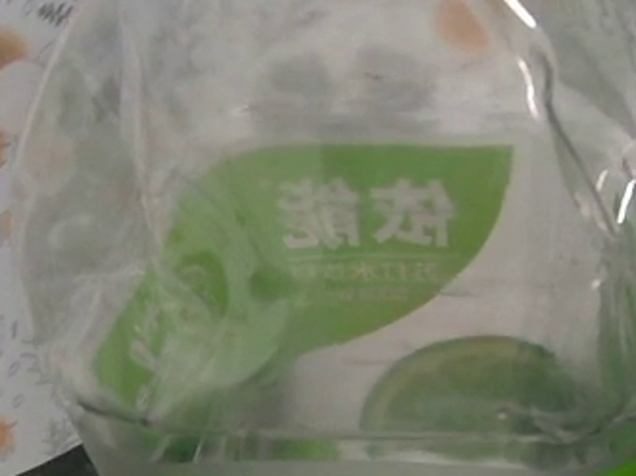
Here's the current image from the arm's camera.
The picture puts the point at [377, 33] at a depth of 36.0cm.
The picture puts the point at [39, 35] at a depth of 39.4cm.
The picture puts the point at [35, 317] at a depth of 38.0cm.
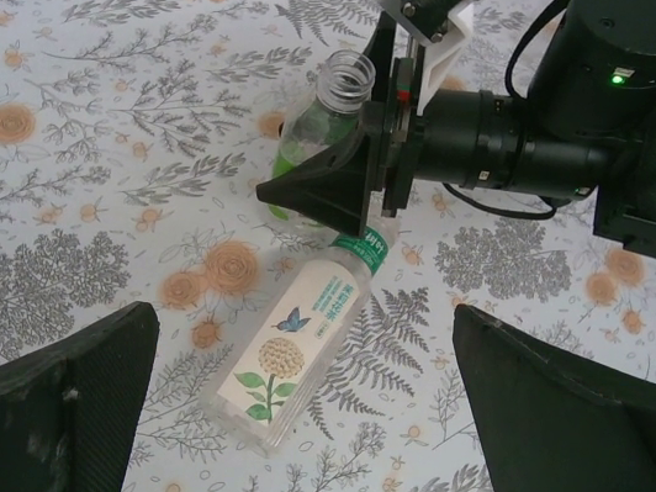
The picture puts the point at [428, 79] at a depth of 25.5cm.
The picture puts the open green bottle at [310, 137] at a depth of 32.5cm.
The picture puts the labelled bottle at [291, 361] at a depth of 30.2cm.
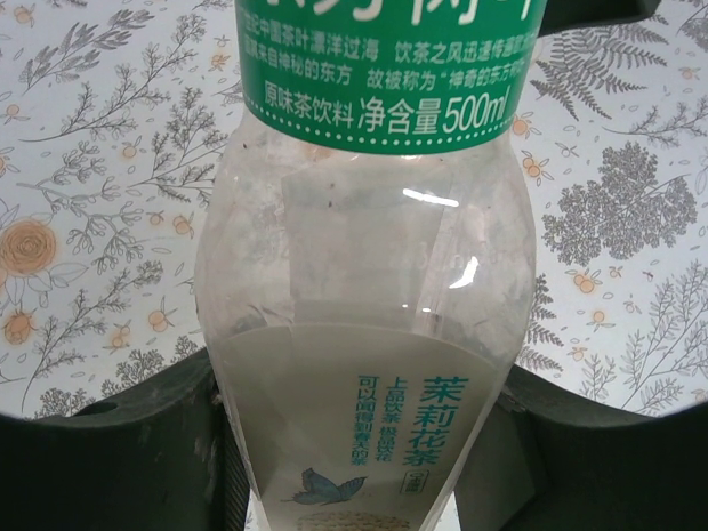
The picture puts the point at [394, 321] at a depth of 6.6cm.
The picture puts the point at [252, 73] at a depth of 6.0cm.
The picture puts the point at [276, 447] at a depth of 8.6cm.
